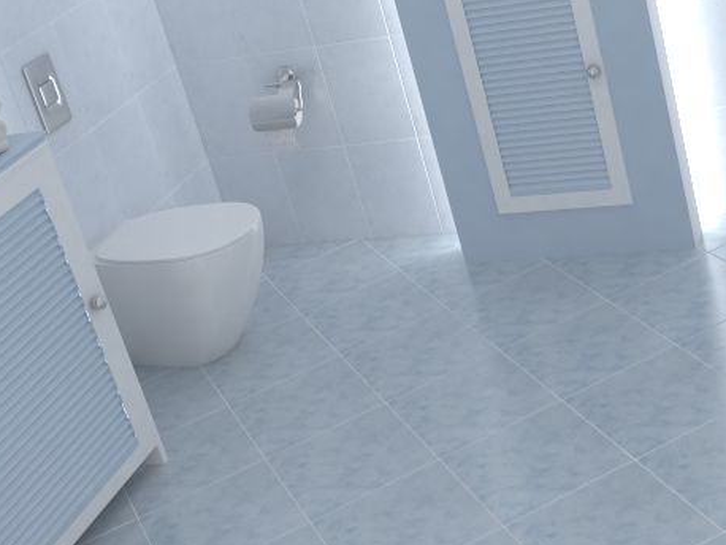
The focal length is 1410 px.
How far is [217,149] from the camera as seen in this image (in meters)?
4.59

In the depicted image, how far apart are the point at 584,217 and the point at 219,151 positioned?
4.21ft

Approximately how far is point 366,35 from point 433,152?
16.3 inches

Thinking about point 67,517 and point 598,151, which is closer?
point 67,517

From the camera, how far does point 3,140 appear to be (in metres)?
3.20

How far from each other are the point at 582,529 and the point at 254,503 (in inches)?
32.7

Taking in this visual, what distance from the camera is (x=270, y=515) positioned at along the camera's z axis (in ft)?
10.8

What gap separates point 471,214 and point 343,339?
53 centimetres

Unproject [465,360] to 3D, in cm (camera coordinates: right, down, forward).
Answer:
(27, 23, 368)

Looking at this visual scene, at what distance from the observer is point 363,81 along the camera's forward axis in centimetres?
425

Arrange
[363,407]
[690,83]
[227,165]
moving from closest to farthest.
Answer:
[363,407]
[690,83]
[227,165]

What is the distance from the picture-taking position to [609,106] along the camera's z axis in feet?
12.3

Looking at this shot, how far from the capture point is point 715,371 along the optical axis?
331 centimetres

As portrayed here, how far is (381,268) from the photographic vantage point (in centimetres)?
432

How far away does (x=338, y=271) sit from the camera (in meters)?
4.38

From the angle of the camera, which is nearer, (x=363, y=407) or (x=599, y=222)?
(x=363, y=407)

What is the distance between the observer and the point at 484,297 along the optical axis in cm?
397

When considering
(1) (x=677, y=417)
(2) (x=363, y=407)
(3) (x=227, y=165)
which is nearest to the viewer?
(1) (x=677, y=417)

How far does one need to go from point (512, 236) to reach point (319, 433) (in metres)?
0.91

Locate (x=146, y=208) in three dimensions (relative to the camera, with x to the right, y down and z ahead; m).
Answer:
(-0.66, -0.20, 4.31)

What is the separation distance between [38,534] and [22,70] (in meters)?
1.30

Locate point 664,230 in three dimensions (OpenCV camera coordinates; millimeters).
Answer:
(843, -117, 3887)

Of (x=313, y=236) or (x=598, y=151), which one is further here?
(x=313, y=236)
